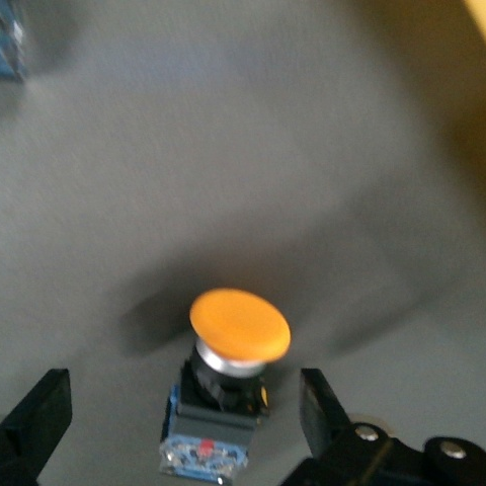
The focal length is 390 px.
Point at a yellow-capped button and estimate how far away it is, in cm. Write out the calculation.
Position in the image: (239, 324)
Edge pixels: (192, 322), (289, 327)
Size in pixels = √((289 − 192)² + (327 − 322)²) = 97 px
Physical size ≈ 3.7 cm
Depth = focal length × physical size ÷ size in pixels = 390 × 3.7 ÷ 97 = 14.9 cm
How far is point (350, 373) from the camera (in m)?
0.184
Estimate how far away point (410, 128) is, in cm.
14.6
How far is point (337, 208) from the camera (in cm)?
15.6
